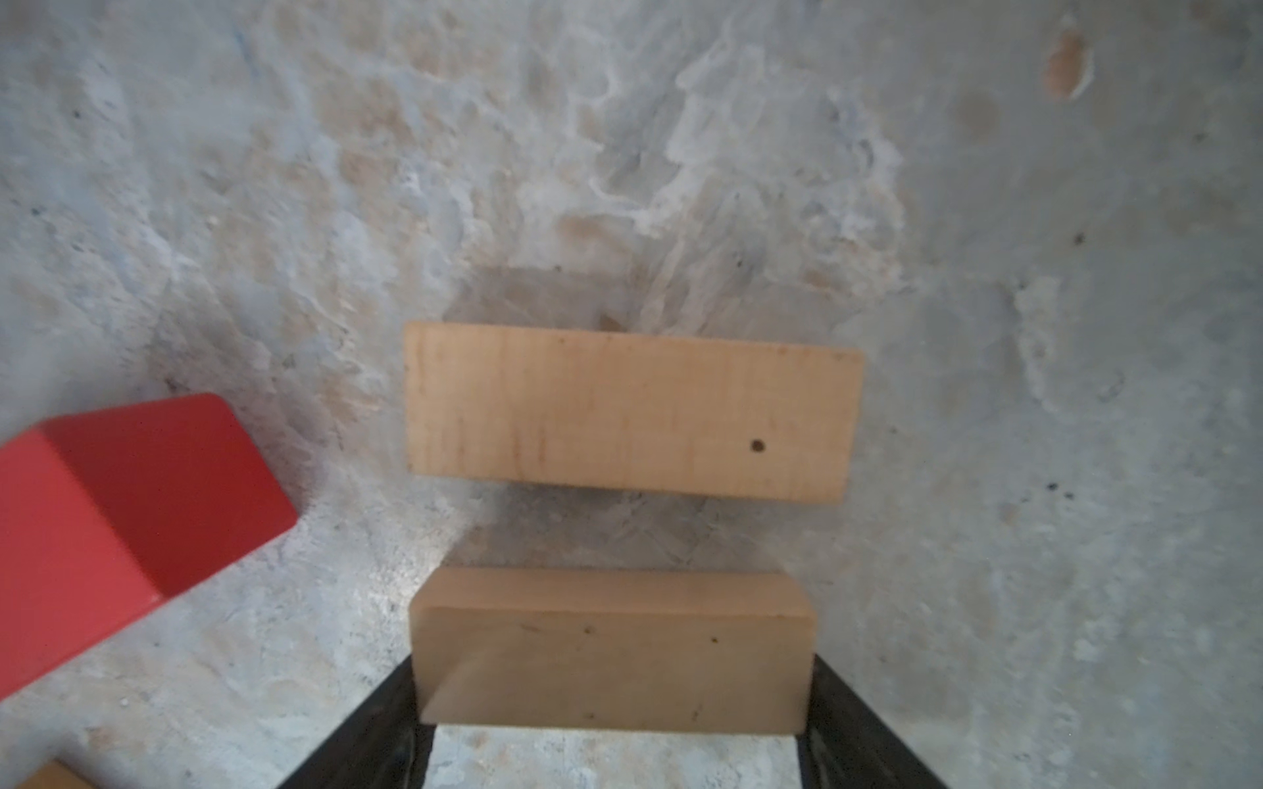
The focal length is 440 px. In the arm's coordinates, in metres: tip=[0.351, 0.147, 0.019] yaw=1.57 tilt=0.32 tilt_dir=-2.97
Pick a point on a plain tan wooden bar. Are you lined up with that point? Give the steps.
Plain tan wooden bar: at (537, 647)
Spot straight below the gripper: (603, 679)
Error right in the image ≈ -0.011 m
Error up in the image ≈ 0.016 m
Image right, in the arm's axes = (cos(yaw), sin(yaw)) = (cos(1.57), sin(1.57)) = (0.001, 1.000)
Image up, in the arm's axes = (-sin(yaw), cos(yaw)) = (-1.000, 0.001)
Move = error right × image right + error up × image up = -0.011 × (0.001, 1.000) + 0.016 × (-1.000, 0.001) = (-0.016, -0.011) m
New position = tip + move = (0.351, 0.147) + (-0.016, -0.011) = (0.335, 0.136) m
Length of the move = √((-0.016)² + (-0.011)²) = 0.019 m
Lined up (within 0.02 m)? 0.019 < 0.02, so yes
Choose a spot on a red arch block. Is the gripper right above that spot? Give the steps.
Red arch block: at (142, 494)
Spot straight below the gripper: (603, 679)
Error right in the image ≈ -0.071 m
Error up in the image ≈ 0.045 m
Image right, in the arm's axes = (cos(yaw), sin(yaw)) = (cos(1.57), sin(1.57)) = (0.001, 1.000)
Image up, in the arm's axes = (-sin(yaw), cos(yaw)) = (-1.000, 0.001)
Move = error right × image right + error up × image up = -0.071 × (0.001, 1.000) + 0.045 × (-1.000, 0.001) = (-0.045, -0.071) m
New position = tip + move = (0.351, 0.147) + (-0.045, -0.071) = (0.306, 0.076) m
Length of the move = √((-0.045)² + (-0.071)²) = 0.084 m
Lined up (within 0.02 m)? 0.084 ≥ 0.02, so no
